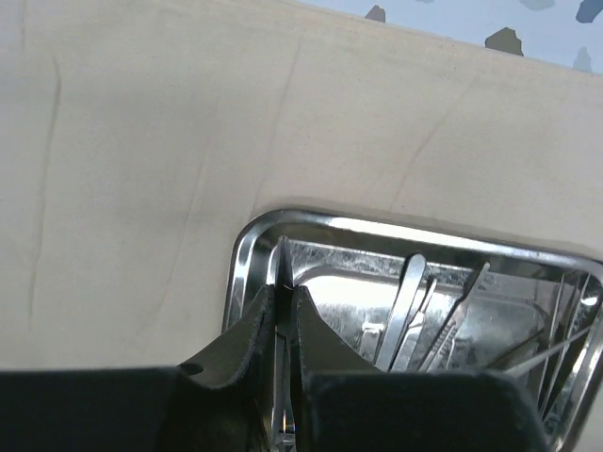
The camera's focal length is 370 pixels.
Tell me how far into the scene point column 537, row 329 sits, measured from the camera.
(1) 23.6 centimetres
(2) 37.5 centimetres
(1)
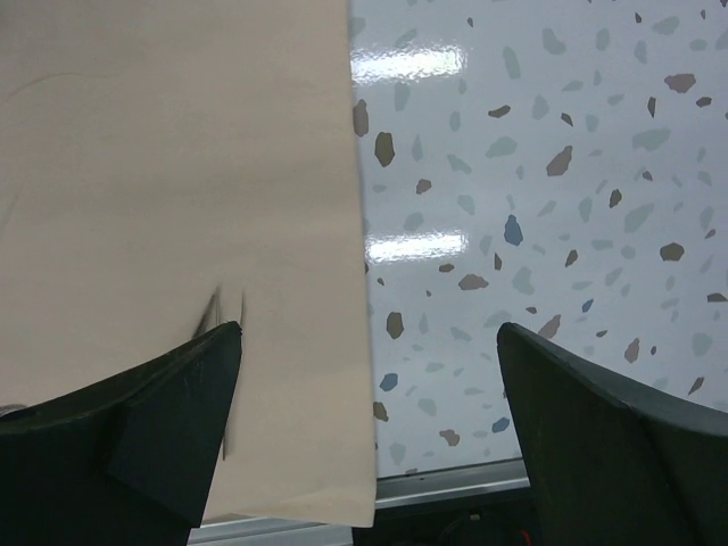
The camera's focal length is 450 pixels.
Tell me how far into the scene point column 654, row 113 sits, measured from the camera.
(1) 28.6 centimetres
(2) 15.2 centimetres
(1)
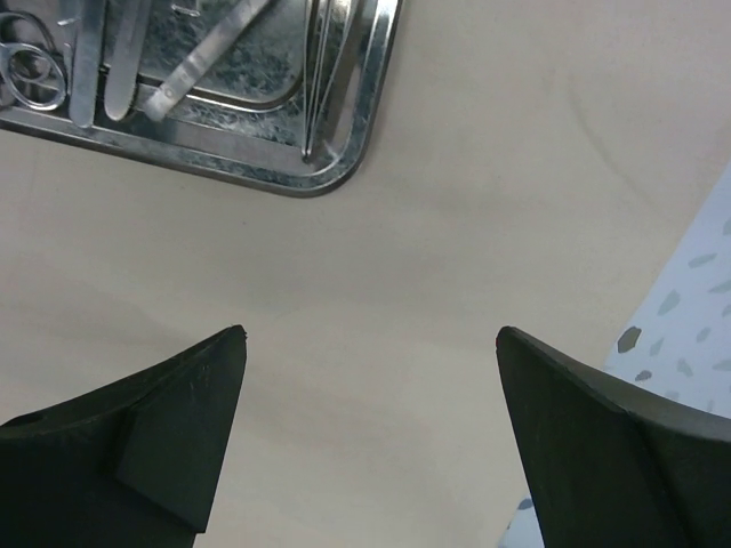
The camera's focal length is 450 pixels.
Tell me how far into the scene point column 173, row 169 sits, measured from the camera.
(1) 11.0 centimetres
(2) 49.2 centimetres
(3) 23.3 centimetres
(3)
